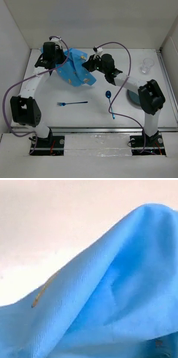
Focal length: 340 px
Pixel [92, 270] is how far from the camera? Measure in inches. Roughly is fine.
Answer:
5in
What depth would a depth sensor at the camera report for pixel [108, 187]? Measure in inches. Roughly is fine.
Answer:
19in
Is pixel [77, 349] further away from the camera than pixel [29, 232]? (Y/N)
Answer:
N
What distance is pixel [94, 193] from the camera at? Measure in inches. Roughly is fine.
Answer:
18in
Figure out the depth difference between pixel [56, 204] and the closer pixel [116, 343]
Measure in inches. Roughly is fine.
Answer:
12in
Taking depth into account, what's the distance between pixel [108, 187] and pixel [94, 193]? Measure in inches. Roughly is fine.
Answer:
1in
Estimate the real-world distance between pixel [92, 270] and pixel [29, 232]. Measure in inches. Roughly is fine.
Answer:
12in
